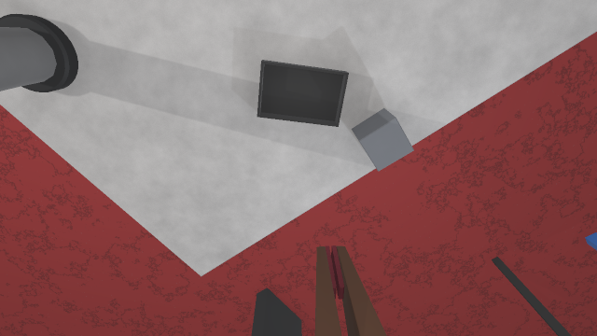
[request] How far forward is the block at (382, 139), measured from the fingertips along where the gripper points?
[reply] 10.4 in
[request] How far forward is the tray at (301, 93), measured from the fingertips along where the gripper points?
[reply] 12.4 in
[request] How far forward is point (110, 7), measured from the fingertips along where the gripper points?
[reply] 12.6 in
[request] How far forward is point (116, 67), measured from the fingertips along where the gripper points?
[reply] 12.6 in
